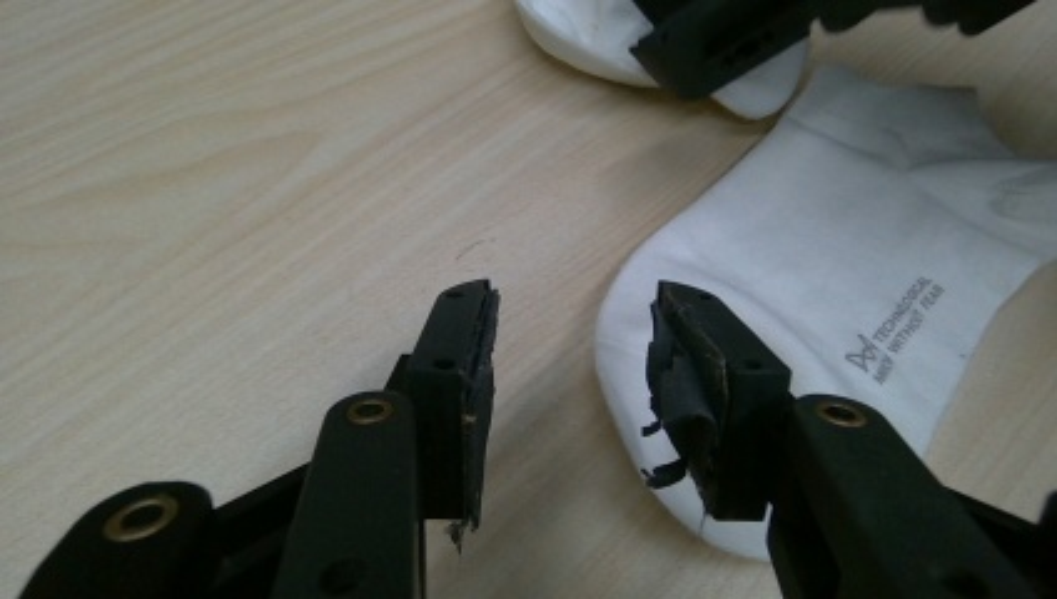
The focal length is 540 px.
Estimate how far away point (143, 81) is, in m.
0.16
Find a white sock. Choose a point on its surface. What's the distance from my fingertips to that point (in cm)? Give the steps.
Where the fingertips would meet: pixel (574, 335), depth ~ 11.4 cm
White sock: pixel (846, 288), depth ~ 15.1 cm
Forward = object depth - fingertip depth = 15.1 - 11.4 = 3.7 cm
Right of the fingertips ~ 7.9 cm
Down from the fingertips ~ -1.1 cm
Total distance = sqrt(forward**2 + right**2 + down**2) = sqrt(3.7**2 + 7.9**2 + (-1.1)**2) = 8.8 cm
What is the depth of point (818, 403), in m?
0.07
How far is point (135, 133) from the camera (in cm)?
15.1
